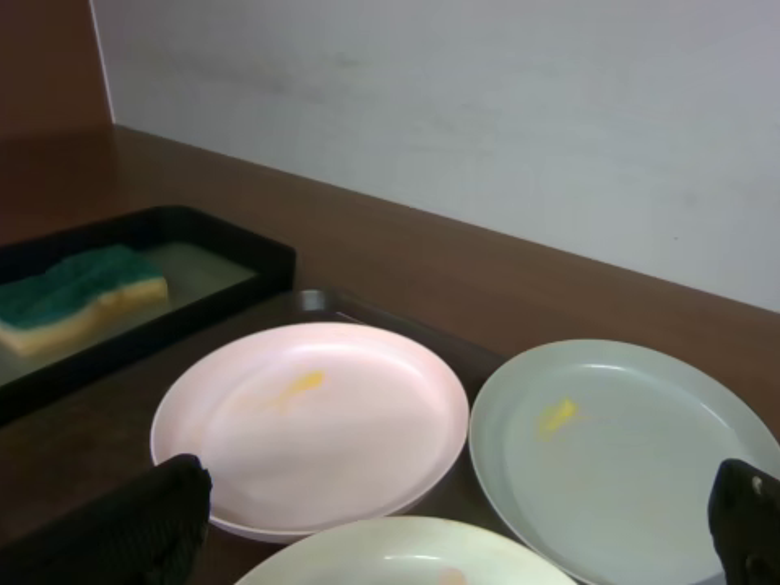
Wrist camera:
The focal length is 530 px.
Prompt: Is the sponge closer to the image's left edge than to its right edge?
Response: Yes

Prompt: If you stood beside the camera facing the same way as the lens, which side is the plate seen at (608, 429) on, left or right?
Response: Right

